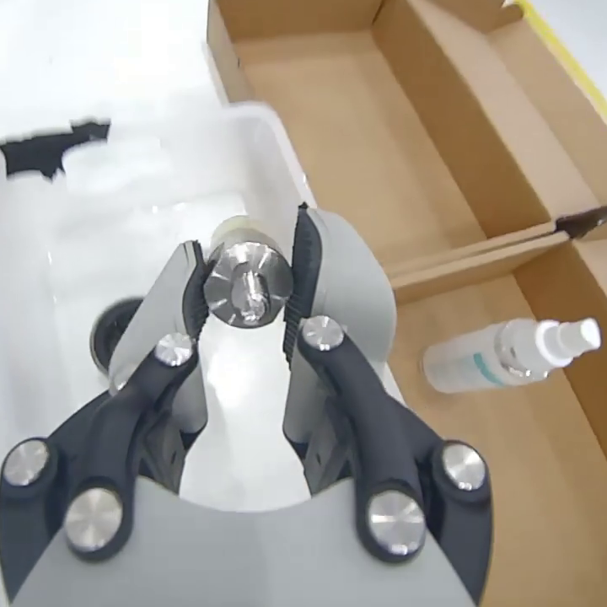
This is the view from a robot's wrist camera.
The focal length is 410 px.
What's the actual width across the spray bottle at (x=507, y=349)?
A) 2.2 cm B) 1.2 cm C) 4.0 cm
C)
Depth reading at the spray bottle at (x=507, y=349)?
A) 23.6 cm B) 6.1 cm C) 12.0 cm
A)
